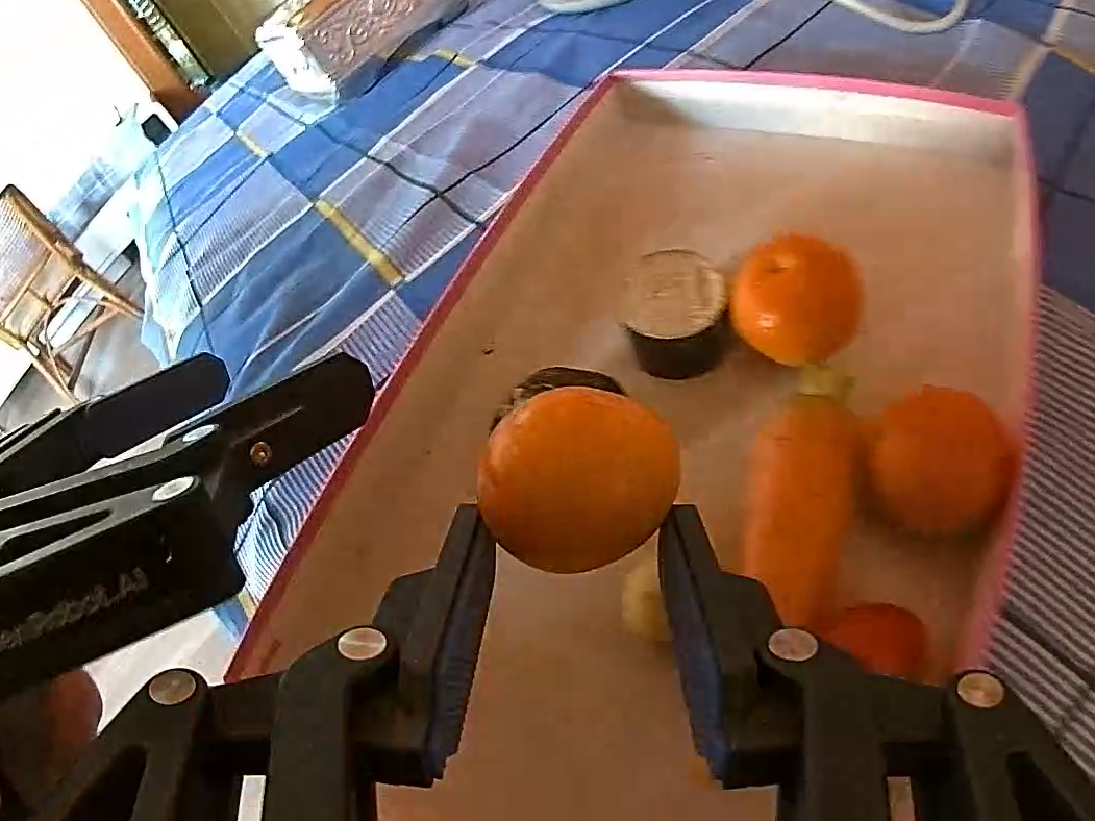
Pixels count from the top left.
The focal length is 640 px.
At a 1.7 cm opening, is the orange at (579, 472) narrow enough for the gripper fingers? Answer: No.
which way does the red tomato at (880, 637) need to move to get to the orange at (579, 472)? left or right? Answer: Left.
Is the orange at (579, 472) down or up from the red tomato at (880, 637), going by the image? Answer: Up.
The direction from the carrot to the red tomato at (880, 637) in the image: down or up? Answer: Down.
